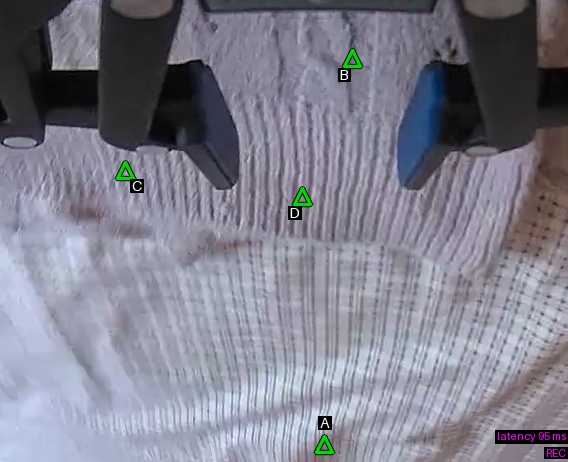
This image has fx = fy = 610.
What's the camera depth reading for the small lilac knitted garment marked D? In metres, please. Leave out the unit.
0.250
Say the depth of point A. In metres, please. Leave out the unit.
0.421
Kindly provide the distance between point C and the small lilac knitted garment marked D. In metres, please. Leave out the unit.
0.081
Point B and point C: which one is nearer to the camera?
point B
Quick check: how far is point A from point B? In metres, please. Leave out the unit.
0.308
